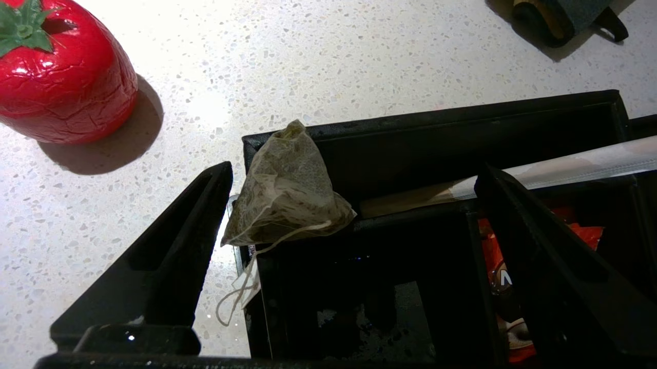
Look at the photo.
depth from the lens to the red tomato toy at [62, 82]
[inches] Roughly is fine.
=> Maybe 6 inches.
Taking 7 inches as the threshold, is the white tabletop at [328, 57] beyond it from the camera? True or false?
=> true
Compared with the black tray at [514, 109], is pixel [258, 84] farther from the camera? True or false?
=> true
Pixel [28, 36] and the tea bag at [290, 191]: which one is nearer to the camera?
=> Looks like the tea bag at [290, 191].
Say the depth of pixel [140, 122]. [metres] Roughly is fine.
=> About 0.22 metres from the camera.
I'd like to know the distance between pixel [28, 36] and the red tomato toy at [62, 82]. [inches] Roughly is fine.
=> Around 1 inch, point to point.
